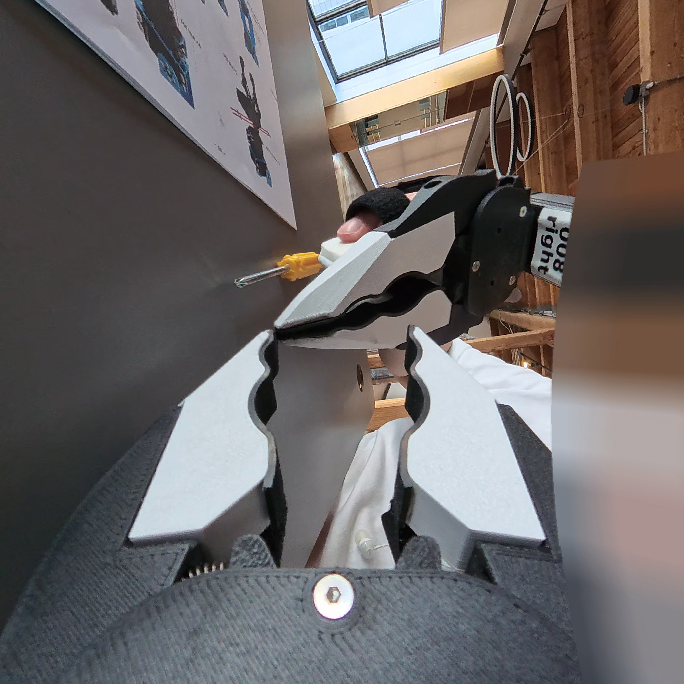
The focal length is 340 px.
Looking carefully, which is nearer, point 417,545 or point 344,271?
point 417,545

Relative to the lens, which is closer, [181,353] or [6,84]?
[6,84]

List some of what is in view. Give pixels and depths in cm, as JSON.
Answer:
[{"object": "dark grey table", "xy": [73, 264], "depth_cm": 9.8}]

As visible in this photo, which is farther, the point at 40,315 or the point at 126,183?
the point at 126,183

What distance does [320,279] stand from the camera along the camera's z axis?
15.4cm

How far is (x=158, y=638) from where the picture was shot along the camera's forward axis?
4.4 centimetres

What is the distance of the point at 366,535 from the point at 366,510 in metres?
0.03

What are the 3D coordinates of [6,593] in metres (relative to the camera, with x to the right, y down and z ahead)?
(-0.071, 0.053, 0.069)

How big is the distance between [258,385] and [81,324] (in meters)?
0.05

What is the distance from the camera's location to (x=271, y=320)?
0.703 feet

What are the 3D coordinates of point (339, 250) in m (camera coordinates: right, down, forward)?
(-0.001, -0.048, 0.183)

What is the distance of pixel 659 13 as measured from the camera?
2.67 metres

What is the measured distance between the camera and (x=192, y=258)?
0.15 metres

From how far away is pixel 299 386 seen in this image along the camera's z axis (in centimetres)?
23.8

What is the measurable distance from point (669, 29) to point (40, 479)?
14.316ft

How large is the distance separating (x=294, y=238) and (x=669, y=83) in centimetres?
404.4

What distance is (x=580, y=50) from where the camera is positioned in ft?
12.48

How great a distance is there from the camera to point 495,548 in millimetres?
58
